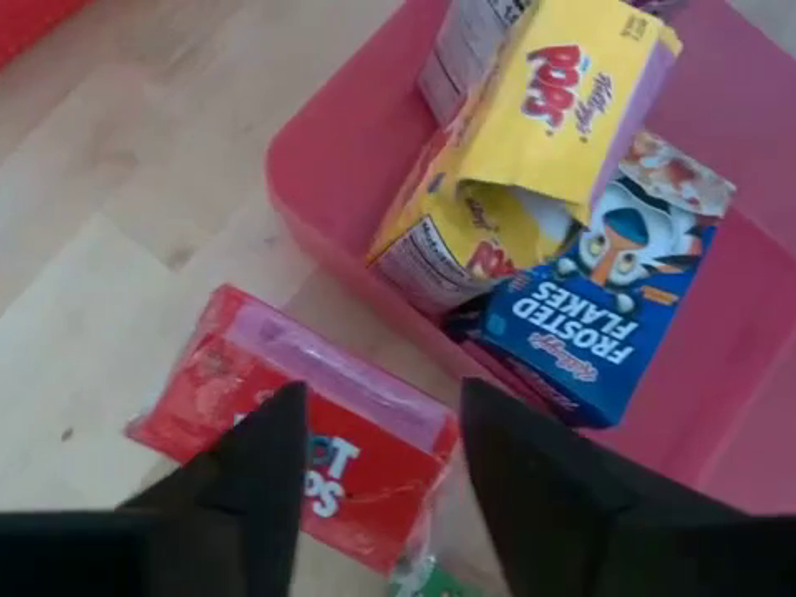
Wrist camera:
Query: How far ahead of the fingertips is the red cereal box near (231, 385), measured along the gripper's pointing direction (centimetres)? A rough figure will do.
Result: 1 centimetre.
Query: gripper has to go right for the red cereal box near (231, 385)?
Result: No.
